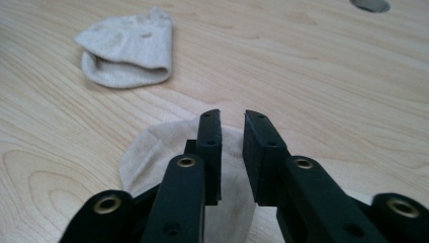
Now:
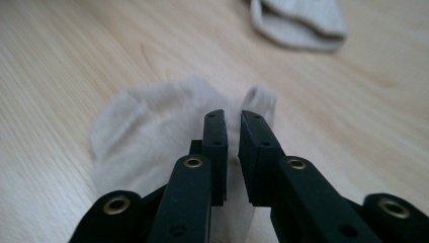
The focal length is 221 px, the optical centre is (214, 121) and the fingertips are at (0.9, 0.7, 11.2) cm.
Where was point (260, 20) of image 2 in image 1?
[88, 71]
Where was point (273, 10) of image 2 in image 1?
[102, 59]
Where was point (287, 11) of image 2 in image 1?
[112, 57]
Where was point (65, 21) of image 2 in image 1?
out of view
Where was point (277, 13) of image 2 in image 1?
[106, 60]
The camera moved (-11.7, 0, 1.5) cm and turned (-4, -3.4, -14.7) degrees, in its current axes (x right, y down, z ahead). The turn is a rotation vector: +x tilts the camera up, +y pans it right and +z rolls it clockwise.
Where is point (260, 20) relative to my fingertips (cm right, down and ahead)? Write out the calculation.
Match in image 1: (88, 71)
Lens distortion: small
Without the rotation = (88, 71) rotated by (4, 3.4, 14.7) degrees = (120, 28)
Shift in x = 120 − 260 = -140 px
Pixels from centre = 120 − 214 = -94 px
Depth = (focal length × move right − pixels from centre × move ahead) ÷ shift = (221 × (-11.7) − (-94) × 1.5) ÷ (-140) = (-2585.7 − (-141)) ÷ (-140) = -2444.7 ÷ (-140) = 17.5 cm
Right of the camera = (x − centre x) × depth ÷ focal length = (260 − 214) × 17.5 ÷ 221 = 3.6 cm
Down from the camera = (y − centre y) × depth ÷ focal length = (20 − 121) × 17.5 ÷ 221 = -8.0 cm
From the fingertips = (right, down, depth) − fingertips = (3.6, -8.0, 17.5) − (0.9, 0.7, 11.2) = (2.7, -8.7, 6.3) cm
Would closing now pinch that exact spot? no
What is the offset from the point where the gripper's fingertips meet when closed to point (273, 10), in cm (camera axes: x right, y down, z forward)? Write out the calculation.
Match in image 1: (102, 59)
Lens distortion: small
Without the rotation = (102, 59) rotated by (4, 3.4, 14.7) degrees = (136, 19)
Shift in x = 136 − 273 = -137 px
Pixels from centre = 136 − 214 = -78 px
Depth = (focal length × move right − pixels from centre × move ahead) ÷ shift = (221 × (-11.7) − (-78) × 1.5) ÷ (-137) = (-2585.7 − (-117)) ÷ (-137) = -2468.7 ÷ (-137) = 18.0 cm
Right of the camera = (x − centre x) × depth ÷ focal length = (273 − 214) × 18.0 ÷ 221 = 4.8 cm
Down from the camera = (y − centre y) × depth ÷ focal length = (10 − 121) × 18.0 ÷ 221 = -9.0 cm
From the fingertips = (right, down, depth) − fingertips = (4.8, -9.0, 18.0) − (0.9, 0.7, 11.2) = (3.9, -9.7, 6.8) cm
Would closing now pinch that exact spot? no
